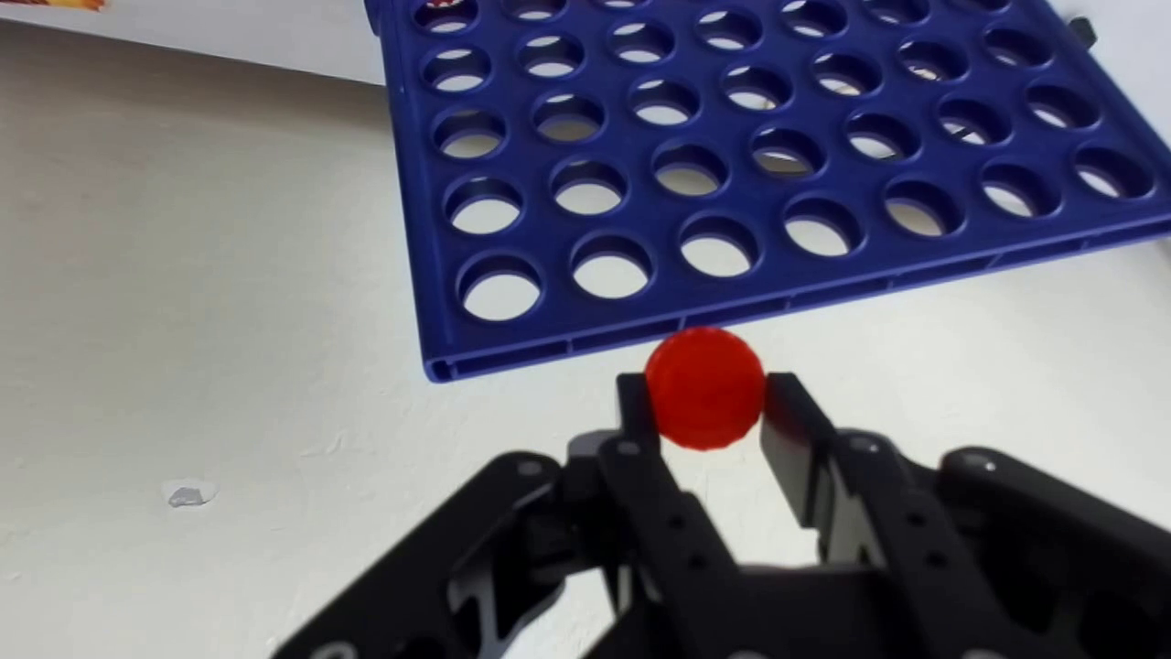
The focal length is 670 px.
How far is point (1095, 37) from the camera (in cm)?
48.3
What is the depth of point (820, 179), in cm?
22.2
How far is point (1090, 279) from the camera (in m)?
0.744
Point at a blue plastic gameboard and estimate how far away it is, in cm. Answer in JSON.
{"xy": [754, 198], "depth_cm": 21.9}
